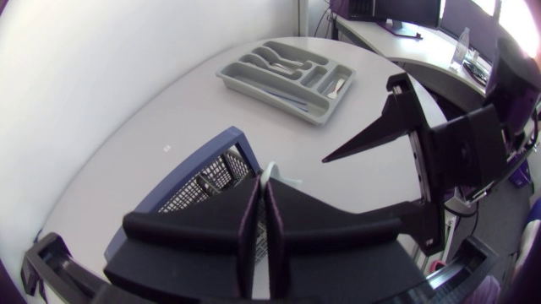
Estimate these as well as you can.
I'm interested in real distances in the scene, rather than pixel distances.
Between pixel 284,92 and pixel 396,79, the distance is 418 mm.
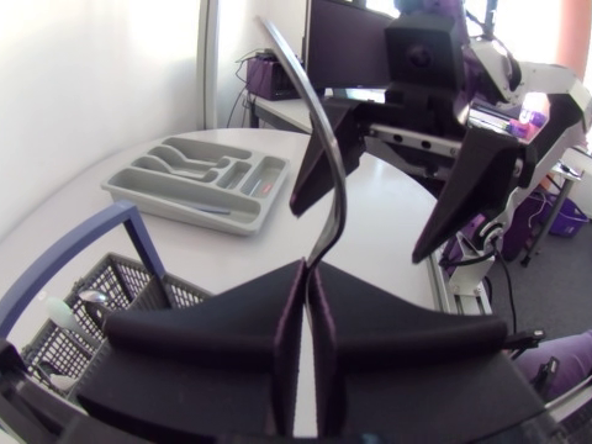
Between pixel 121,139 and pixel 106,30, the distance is 372 mm.
